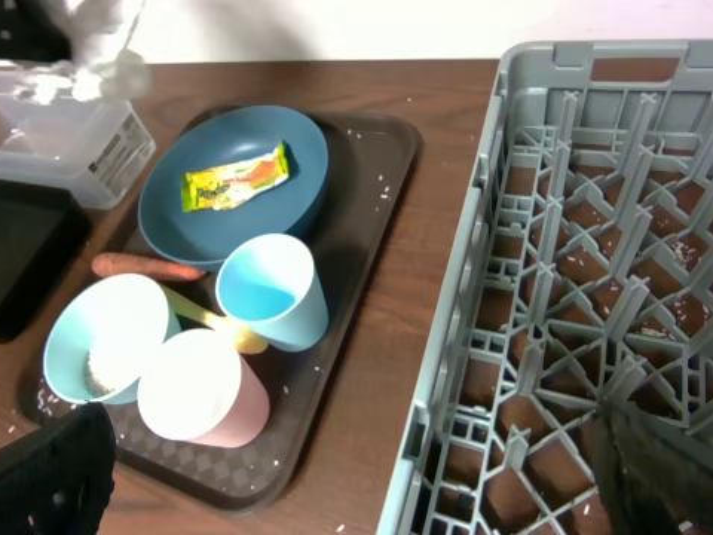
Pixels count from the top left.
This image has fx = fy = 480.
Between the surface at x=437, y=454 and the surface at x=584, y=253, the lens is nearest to the surface at x=437, y=454.
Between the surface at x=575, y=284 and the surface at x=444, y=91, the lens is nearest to the surface at x=575, y=284.
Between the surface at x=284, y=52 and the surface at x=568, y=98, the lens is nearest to the surface at x=568, y=98.
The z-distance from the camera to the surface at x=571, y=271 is 40 cm.
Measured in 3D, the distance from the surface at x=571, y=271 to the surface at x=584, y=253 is 2 cm.
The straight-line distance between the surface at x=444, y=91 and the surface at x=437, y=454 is 39 cm.
